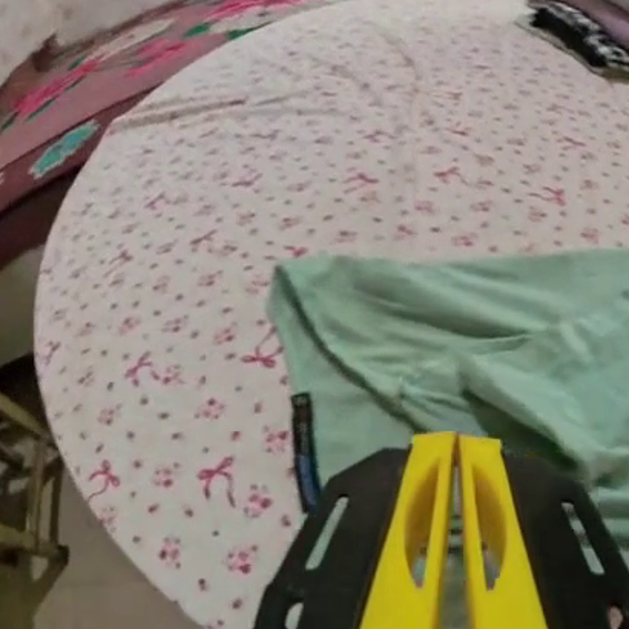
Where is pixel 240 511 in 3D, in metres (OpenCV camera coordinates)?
(-0.043, 0.097, 0.212)

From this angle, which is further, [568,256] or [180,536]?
[568,256]

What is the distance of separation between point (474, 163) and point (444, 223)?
3.33 inches

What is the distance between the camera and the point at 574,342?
20.6 centimetres

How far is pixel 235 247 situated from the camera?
0.340m

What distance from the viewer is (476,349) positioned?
22.7cm

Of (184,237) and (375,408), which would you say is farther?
(184,237)

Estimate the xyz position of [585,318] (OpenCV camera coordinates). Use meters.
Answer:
(0.151, -0.005, 0.216)

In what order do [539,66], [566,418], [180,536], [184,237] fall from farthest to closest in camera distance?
1. [539,66]
2. [184,237]
3. [180,536]
4. [566,418]

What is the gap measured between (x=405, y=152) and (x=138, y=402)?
0.936 feet

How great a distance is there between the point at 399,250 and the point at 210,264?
139 mm

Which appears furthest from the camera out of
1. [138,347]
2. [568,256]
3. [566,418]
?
[138,347]

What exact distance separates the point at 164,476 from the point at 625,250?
12.96 inches

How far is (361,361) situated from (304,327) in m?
0.046

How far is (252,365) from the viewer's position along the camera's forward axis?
0.873ft

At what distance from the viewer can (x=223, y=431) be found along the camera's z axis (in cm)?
24.3

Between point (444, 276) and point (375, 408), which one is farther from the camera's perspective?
point (444, 276)

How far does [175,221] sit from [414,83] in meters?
0.293

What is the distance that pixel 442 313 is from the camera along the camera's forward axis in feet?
0.803

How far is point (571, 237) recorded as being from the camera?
274mm

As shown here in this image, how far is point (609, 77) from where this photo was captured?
0.444 metres

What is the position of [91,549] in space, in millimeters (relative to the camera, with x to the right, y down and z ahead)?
(-144, 124, 225)

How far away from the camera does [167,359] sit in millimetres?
289
